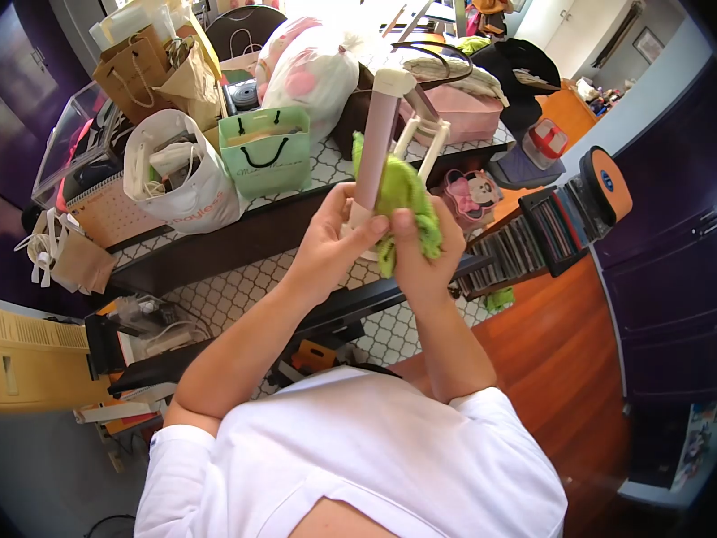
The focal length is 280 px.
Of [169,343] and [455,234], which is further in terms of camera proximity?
[169,343]

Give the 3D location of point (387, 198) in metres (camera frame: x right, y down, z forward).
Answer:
(0.024, -0.058, 0.221)

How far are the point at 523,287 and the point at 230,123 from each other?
1718 millimetres

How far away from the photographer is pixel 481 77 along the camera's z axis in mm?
544

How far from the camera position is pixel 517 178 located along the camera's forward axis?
0.790m

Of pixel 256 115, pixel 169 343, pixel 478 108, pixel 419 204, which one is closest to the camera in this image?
pixel 419 204

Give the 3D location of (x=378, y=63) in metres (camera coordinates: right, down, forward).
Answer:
(0.073, -0.663, 0.711)

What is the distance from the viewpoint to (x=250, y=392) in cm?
26.9

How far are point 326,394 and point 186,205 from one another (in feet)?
1.098

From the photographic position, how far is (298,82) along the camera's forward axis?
358mm

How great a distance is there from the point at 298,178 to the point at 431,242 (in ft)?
1.156

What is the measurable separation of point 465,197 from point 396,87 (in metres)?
0.637

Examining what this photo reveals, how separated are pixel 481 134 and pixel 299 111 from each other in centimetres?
48.2

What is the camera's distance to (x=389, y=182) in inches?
8.42

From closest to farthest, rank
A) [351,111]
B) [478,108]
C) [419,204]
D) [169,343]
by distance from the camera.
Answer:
1. [419,204]
2. [351,111]
3. [478,108]
4. [169,343]

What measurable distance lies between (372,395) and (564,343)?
1680 millimetres

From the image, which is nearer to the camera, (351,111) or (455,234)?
(455,234)

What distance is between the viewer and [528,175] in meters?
0.796

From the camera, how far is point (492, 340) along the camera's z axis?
4.682 ft

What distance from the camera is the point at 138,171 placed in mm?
311

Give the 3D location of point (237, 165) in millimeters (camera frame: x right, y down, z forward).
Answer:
(-203, -174, 408)

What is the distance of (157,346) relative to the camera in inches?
26.93
